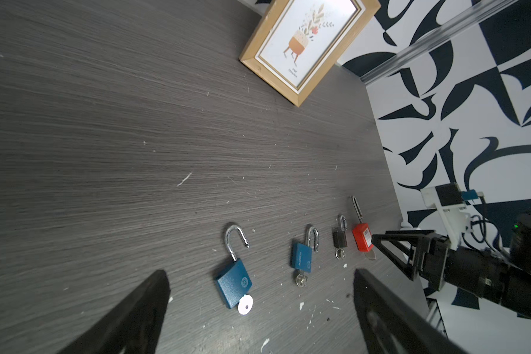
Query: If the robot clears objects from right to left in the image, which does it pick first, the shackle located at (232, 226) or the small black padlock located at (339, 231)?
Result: the small black padlock
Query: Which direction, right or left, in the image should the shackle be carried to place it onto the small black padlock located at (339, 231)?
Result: right
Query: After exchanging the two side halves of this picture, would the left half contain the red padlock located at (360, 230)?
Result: yes
